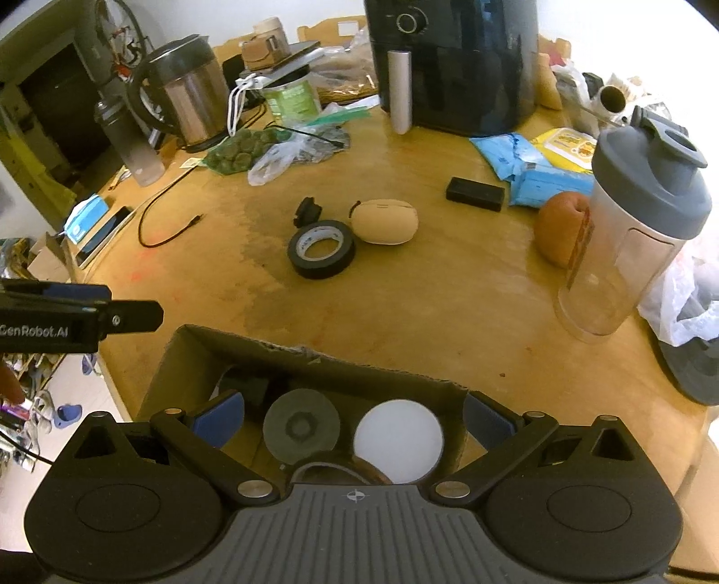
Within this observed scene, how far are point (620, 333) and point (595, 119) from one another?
290 mm

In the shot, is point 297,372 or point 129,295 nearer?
point 297,372

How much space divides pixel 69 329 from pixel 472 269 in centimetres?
32.6

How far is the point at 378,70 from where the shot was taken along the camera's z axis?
45.6 centimetres

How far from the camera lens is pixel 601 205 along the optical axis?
16.4cm

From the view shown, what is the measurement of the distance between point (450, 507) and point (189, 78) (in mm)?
768

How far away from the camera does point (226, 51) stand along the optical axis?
41.01 inches

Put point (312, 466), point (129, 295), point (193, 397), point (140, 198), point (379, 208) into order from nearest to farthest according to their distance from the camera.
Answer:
point (312, 466)
point (193, 397)
point (379, 208)
point (129, 295)
point (140, 198)

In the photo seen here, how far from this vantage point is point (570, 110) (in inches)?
13.87

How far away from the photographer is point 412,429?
0.614 ft

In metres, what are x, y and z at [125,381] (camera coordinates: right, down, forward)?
(-0.276, 0.083, 0.331)

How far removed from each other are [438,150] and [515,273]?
9.71 inches

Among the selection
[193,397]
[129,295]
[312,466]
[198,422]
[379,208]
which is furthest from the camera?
[129,295]

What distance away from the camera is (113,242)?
51.2cm

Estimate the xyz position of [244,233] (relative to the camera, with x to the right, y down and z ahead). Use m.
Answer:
(-0.147, -0.104, 0.422)

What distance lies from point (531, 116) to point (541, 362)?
1.565ft

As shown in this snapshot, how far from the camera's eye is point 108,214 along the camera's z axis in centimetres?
59.2

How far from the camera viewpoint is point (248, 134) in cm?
50.3

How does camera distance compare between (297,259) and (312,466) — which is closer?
(312,466)

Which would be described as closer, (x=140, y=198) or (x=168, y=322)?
(x=168, y=322)

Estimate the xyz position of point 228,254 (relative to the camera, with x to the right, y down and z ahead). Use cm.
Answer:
(-16.2, -7.5, 40.6)

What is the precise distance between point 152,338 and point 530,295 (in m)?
0.423

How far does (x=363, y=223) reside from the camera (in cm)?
33.6
